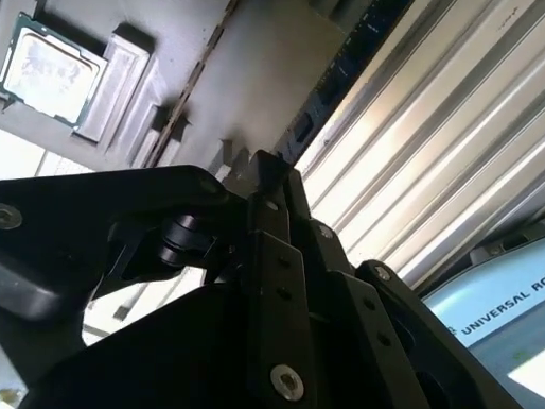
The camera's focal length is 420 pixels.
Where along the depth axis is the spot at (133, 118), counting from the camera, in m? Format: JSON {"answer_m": 0.196}
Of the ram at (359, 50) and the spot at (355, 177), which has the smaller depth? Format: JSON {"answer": "ram at (359, 50)"}
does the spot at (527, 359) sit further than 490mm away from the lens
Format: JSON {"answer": false}
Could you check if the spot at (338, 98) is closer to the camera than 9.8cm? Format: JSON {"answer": false}
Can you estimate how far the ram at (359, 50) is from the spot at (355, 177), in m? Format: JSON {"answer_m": 0.104}
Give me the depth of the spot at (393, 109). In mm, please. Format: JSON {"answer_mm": 216}
